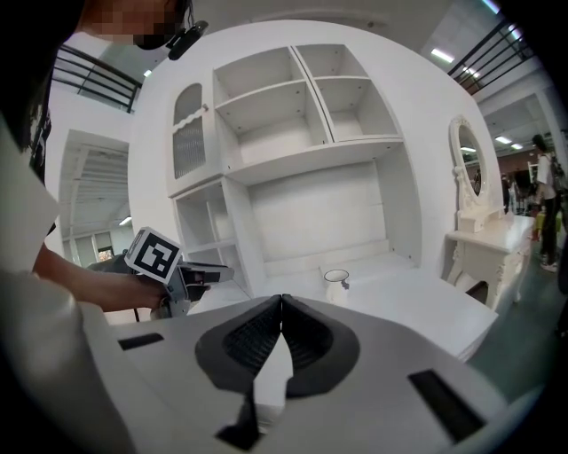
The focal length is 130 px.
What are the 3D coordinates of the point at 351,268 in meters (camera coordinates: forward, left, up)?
(0.562, -0.309, -0.182)

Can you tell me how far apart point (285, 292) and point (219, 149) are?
2.026 ft

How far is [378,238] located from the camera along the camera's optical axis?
63.5cm

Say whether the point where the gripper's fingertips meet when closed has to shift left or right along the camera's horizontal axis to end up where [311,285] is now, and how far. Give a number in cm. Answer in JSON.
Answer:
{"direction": "right", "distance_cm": 12.2}

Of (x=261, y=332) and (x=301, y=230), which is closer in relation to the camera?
(x=261, y=332)

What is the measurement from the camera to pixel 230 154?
51.6 centimetres

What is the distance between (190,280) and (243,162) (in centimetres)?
65.1

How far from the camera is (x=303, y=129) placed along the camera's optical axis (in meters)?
0.60

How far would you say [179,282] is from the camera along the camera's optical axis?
0.17 m

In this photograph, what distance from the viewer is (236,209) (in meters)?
0.50

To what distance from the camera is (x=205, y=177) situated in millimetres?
435

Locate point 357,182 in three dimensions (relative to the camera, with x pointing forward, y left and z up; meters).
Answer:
(0.616, -0.379, 0.237)

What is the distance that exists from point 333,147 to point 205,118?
0.51m

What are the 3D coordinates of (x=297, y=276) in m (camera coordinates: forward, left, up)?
(0.638, -0.071, -0.237)

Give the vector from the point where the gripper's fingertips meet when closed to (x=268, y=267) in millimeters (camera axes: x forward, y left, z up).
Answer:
(604, 74, -159)

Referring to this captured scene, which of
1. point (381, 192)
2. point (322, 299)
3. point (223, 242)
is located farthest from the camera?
point (381, 192)

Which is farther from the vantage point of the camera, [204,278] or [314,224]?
[314,224]

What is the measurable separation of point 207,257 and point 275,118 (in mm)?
800

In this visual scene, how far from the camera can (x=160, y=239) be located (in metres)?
0.15

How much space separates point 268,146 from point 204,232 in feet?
1.85

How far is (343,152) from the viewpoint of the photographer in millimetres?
448

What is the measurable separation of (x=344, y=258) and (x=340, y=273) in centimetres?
27.4

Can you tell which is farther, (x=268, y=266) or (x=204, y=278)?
(x=268, y=266)

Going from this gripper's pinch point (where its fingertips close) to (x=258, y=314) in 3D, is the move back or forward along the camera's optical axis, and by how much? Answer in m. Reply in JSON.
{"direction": "back", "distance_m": 0.033}

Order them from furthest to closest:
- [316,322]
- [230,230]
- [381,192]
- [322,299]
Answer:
[230,230]
[381,192]
[322,299]
[316,322]

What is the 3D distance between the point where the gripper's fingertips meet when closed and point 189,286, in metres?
0.20

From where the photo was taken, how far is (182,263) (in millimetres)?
190
